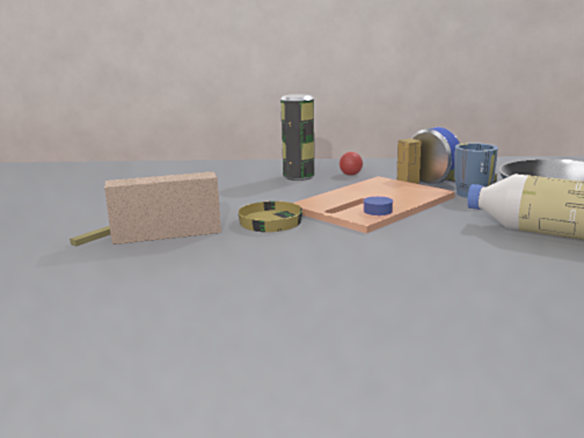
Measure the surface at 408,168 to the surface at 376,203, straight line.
Around 18 cm.
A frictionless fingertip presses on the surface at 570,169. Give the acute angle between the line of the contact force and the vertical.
Around 54 degrees.
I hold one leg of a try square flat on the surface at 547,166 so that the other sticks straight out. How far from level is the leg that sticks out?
Around 33 degrees.
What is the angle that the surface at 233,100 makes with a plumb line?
Around 0 degrees.
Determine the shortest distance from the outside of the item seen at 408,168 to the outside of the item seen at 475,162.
Around 6 cm.
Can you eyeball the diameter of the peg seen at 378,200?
Around 4 cm.
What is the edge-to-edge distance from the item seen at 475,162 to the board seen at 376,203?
Around 1 cm.
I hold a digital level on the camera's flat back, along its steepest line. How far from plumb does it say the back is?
Around 18 degrees.
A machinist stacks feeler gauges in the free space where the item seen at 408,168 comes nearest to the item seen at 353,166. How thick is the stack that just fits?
Around 7 cm.
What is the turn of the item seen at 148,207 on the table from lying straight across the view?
Around 15 degrees.
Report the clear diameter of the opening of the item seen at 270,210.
Around 8 cm.
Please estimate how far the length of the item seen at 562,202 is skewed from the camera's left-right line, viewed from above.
Around 32 degrees.
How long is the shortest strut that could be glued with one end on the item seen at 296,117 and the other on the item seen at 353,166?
Around 4 cm.
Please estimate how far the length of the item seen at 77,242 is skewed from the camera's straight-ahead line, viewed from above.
Around 38 degrees.
